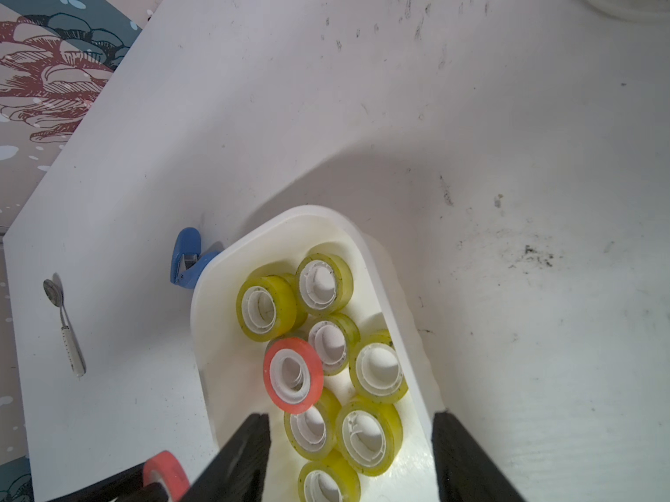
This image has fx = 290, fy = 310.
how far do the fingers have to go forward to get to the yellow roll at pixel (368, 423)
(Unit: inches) In the gripper's forward direction, the gap from the tips to the yellow roll at pixel (368, 423) measures 3.4 inches.
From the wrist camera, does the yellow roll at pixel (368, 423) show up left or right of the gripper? In this image, the yellow roll at pixel (368, 423) sits on the gripper's right.
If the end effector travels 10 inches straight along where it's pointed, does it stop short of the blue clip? No.
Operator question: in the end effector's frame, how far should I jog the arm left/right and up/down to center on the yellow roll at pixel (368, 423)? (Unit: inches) In the tool frame, pointing the fingers straight at the yellow roll at pixel (368, 423) calls for a shift of 0.6 inches to the right and 4.6 inches down.
